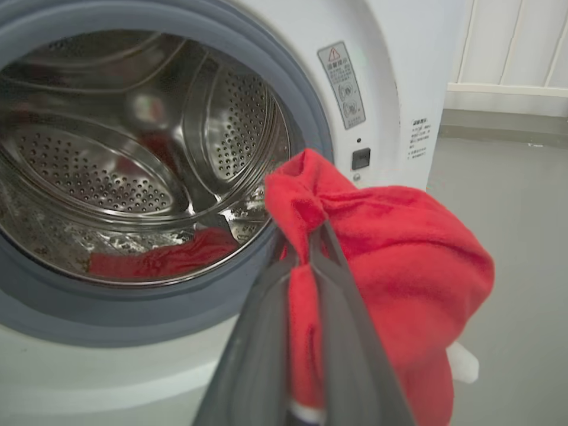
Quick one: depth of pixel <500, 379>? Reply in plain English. The camera is separated from pixel <500, 379> by 54.3 cm.
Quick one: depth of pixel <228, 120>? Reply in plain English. From where the picture was taken, pixel <228, 120> is about 64.0 cm away.
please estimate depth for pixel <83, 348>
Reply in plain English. The estimated depth of pixel <83, 348> from the camera is 32.5 cm.
